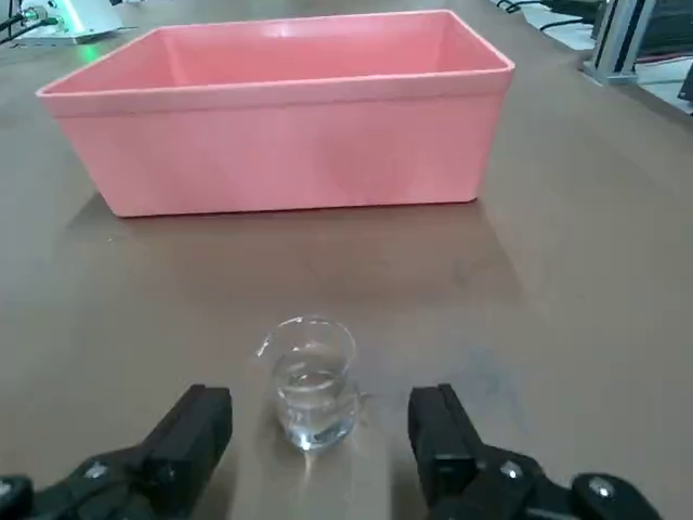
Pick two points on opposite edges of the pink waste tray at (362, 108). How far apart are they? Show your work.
Physical size ≈ 30.0 cm
Opposite edges: (60, 124), (501, 103)
Size in the image = sqrt((501 - 60)^2 + (124 - 103)^2) = 441 px
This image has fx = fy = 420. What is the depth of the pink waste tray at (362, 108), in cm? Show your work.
Distance = focal length * physical size / size in the image = 420 * 30.0 / 441 = 28.6 cm
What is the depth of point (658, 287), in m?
0.252
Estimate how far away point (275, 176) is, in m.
0.315
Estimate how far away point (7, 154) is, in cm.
46.2
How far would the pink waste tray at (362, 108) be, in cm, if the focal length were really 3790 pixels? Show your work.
Distance = focal length * physical size / size in the image = 3790 * 30.0 / 441 = 257.8 cm
